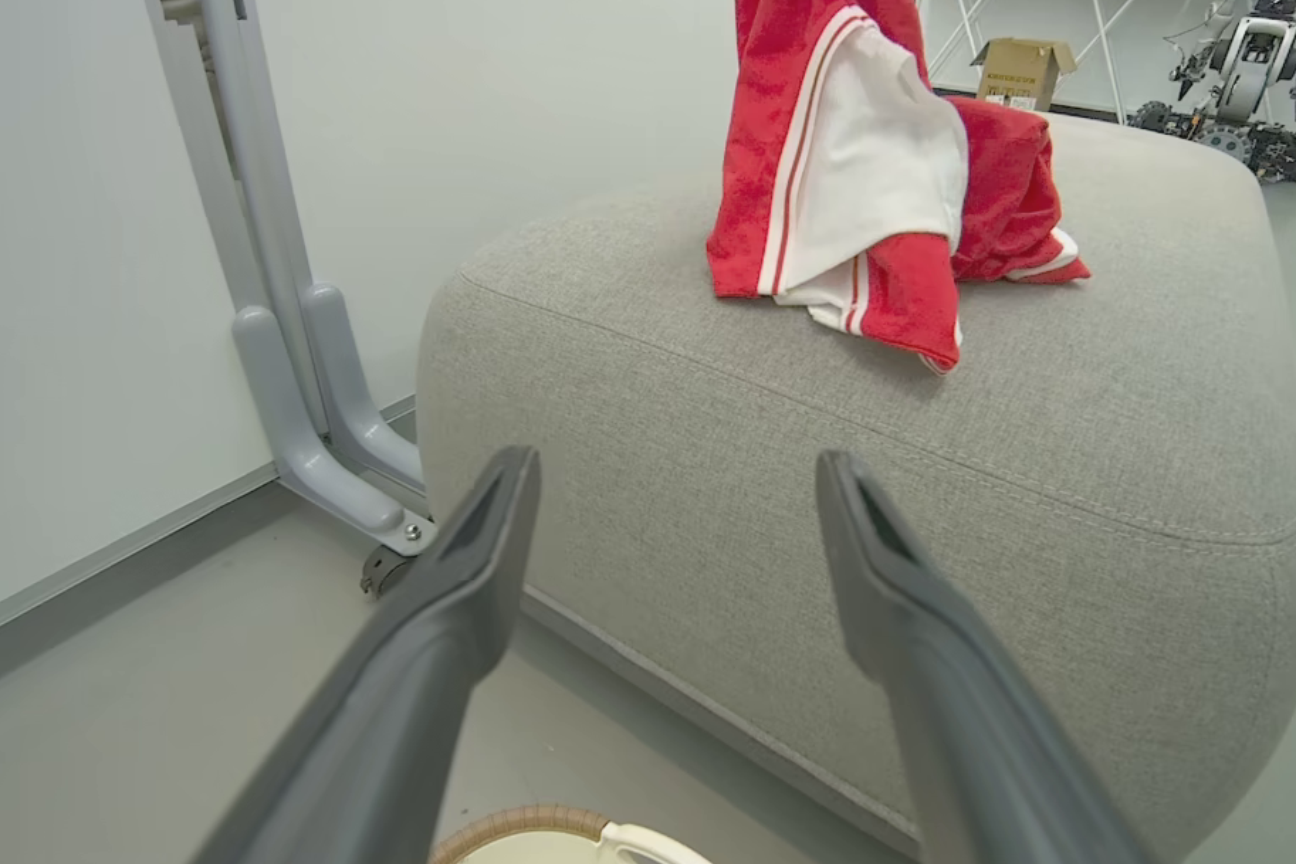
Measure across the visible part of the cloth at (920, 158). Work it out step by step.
Physical span ≈ 18.1 cm
Endpoints: (727, 140), (1049, 171)
Apparent span = √((1049 − 727)² + (171 − 140)²) = 323 px
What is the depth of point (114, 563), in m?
0.590
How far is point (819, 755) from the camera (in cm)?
40.4
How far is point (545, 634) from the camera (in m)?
0.620
